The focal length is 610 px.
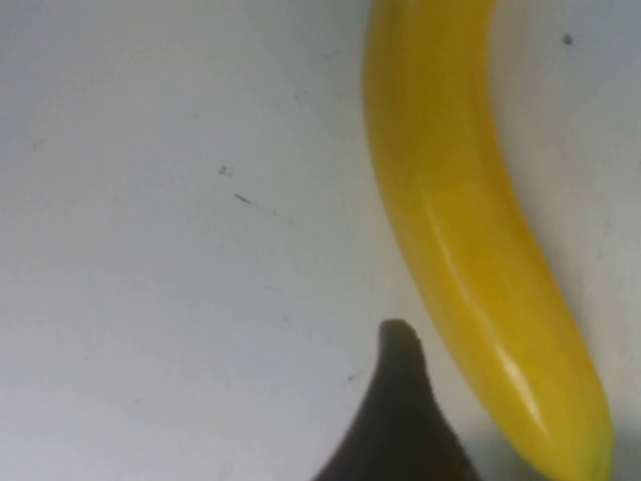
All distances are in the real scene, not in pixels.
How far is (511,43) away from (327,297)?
116 millimetres

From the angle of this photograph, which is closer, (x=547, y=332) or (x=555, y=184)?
(x=547, y=332)

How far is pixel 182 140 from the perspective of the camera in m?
0.22

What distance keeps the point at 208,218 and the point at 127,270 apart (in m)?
0.03

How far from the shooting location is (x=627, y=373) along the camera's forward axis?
221mm

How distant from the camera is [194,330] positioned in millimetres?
218

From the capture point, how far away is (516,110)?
0.741 ft

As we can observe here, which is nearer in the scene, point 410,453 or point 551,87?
point 410,453

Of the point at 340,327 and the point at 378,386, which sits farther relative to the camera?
the point at 340,327

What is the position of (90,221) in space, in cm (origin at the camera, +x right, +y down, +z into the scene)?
(-8.2, -1.1, 21.9)

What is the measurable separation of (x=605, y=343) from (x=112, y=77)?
0.664 ft

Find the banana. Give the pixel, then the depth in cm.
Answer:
(451,200), 19.3 cm

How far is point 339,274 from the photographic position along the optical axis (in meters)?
0.22

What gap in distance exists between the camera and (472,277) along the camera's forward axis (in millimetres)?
190

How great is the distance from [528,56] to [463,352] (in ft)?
0.37

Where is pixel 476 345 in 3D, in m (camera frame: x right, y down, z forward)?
(0.050, 0.029, 0.193)

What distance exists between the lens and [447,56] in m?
0.20

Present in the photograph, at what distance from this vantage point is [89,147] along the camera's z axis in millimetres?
220
